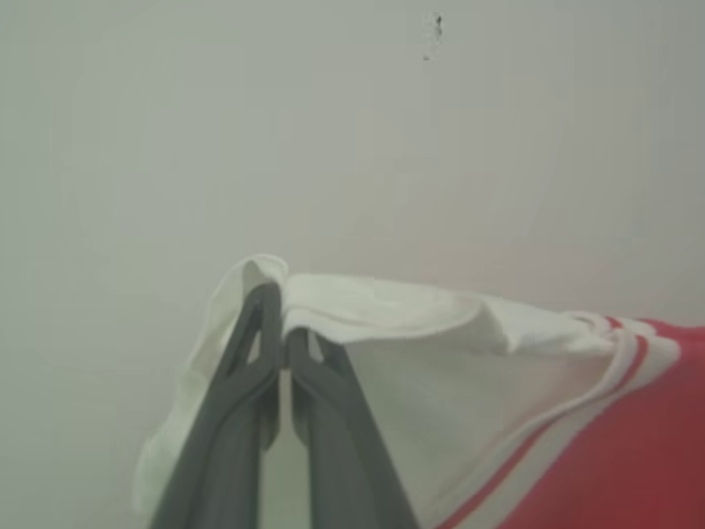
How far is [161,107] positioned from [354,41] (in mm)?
129

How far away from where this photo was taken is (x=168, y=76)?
0.955 ft

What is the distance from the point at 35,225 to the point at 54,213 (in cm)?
1.4

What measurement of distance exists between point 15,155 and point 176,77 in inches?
4.23

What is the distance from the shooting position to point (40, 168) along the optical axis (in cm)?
28.1

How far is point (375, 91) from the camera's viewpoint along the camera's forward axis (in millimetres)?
327

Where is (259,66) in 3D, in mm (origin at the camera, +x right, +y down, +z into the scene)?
(-58, -125, 304)

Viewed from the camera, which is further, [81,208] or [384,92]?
[384,92]

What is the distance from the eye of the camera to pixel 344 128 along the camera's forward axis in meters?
0.325

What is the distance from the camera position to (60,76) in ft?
0.907

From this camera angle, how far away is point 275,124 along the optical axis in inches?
12.27

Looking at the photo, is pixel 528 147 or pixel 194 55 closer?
pixel 194 55

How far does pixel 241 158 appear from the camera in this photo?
310 millimetres

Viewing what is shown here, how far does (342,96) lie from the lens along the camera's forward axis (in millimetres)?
321

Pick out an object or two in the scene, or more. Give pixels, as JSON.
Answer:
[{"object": "white sleeve", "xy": [430, 359]}, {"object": "garment", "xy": [692, 460]}]

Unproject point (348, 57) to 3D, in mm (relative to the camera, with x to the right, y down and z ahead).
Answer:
(-3, -134, 318)

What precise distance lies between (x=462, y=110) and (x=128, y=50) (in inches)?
8.65
